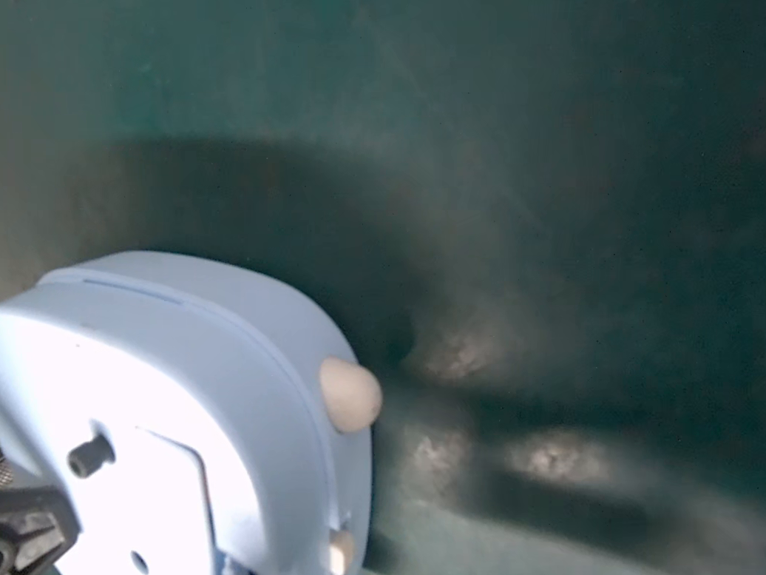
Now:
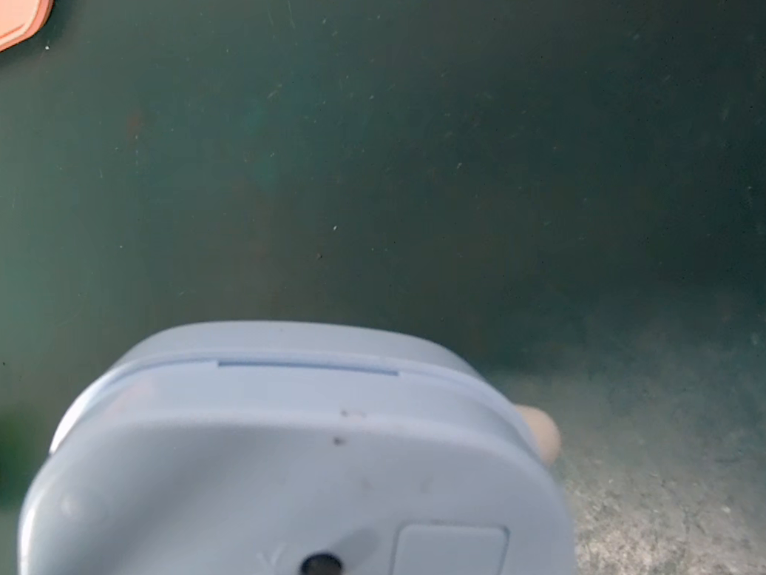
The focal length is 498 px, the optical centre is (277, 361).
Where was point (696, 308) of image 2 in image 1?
[692, 127]
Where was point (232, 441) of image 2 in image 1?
moved
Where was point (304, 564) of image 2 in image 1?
moved
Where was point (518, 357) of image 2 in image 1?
[340, 218]
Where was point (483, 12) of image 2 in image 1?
out of view
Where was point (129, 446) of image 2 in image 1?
moved
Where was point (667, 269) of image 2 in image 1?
[649, 21]
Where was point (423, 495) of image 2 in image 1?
moved
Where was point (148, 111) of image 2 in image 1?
out of view
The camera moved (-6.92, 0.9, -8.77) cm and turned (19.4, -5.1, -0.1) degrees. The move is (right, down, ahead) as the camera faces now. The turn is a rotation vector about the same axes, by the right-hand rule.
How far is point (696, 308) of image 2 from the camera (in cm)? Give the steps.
Match in image 1: (692, 127)
Lens distortion: small, but non-square pixels can throw off triangulation
Depth by eye ≈ 15.4 cm
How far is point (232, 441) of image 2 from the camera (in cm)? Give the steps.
Match in image 1: it moved, so can't triangulate
Depth by eye ≈ 7.5 cm
